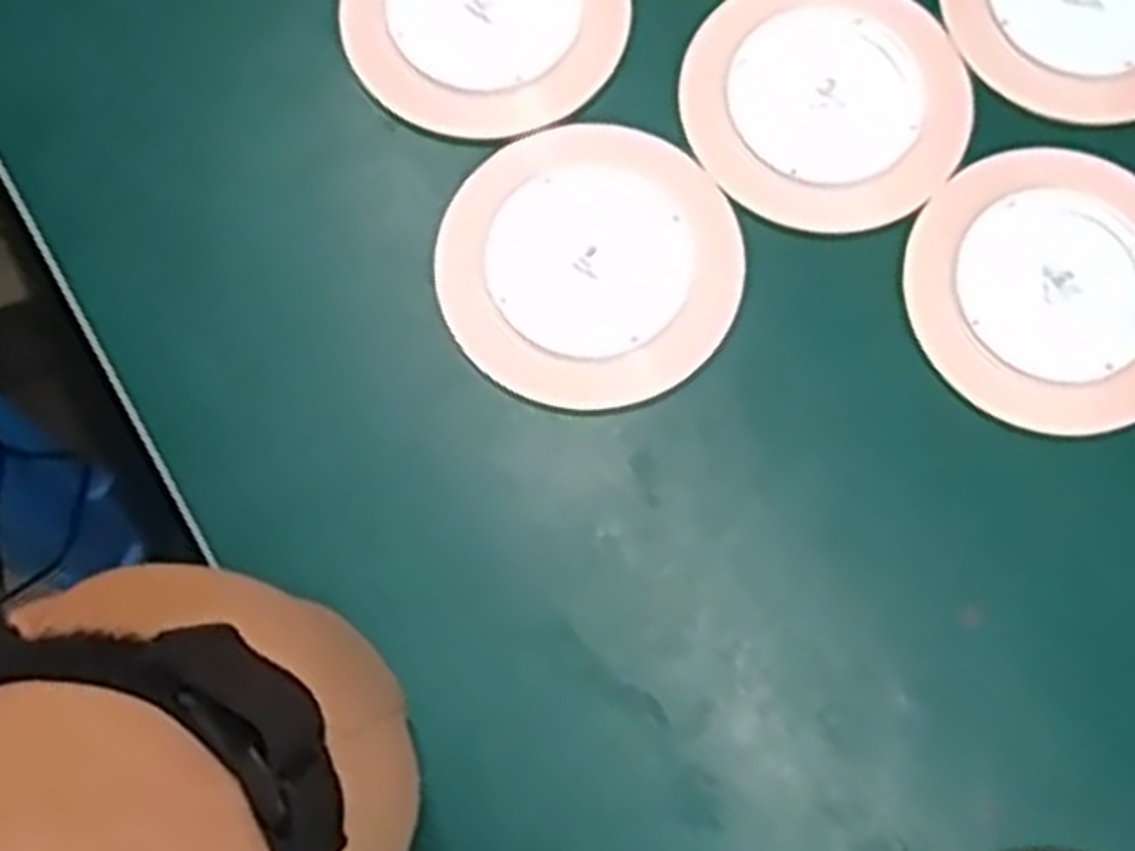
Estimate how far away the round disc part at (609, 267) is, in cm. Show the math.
Opposite edges: (432, 267), (746, 267)
Real span ≈ 10.6 cm
Apparent span = 746 - 432 = 314 px
Focal length ≈ 1300 px
Distance from the camera = focal length × real span / apparent span = 1300 × 10.6 / 314 = 43.9 cm
